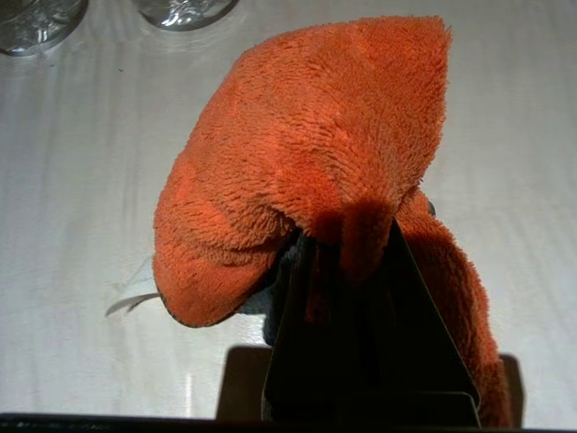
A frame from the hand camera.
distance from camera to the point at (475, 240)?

15.8 centimetres

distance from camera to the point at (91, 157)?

19.3 centimetres

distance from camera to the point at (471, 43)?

18.4 centimetres

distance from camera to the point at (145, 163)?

18.8 centimetres

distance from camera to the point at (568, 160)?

16.2 centimetres

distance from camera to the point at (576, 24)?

18.0 centimetres

